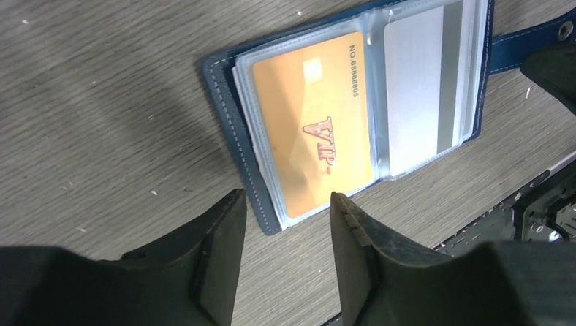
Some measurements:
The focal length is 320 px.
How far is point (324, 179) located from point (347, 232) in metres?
Approximately 0.072m.
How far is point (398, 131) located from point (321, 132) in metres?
Approximately 0.049m.
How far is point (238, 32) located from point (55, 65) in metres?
Approximately 0.068m.
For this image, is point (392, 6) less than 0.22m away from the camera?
Yes.
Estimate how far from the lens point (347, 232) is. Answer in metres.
Approximately 0.101m.
